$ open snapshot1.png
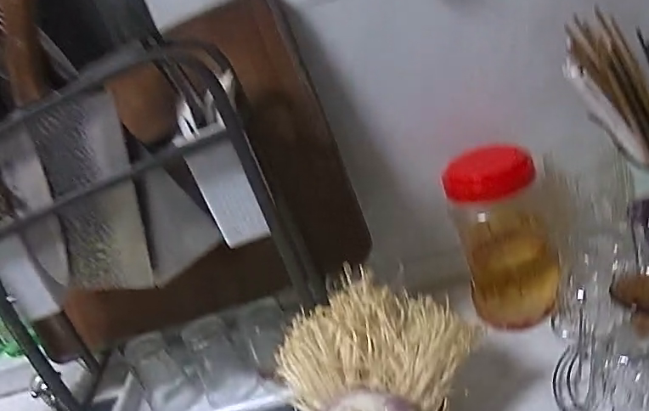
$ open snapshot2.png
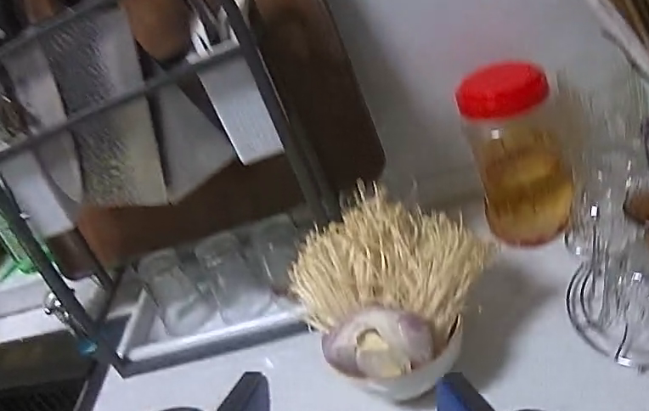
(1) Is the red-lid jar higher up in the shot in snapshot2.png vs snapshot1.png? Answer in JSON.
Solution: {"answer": "yes"}
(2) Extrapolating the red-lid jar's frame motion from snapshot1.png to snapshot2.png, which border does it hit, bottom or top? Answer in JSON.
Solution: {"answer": "top"}
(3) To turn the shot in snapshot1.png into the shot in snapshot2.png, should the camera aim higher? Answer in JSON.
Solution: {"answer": "no"}
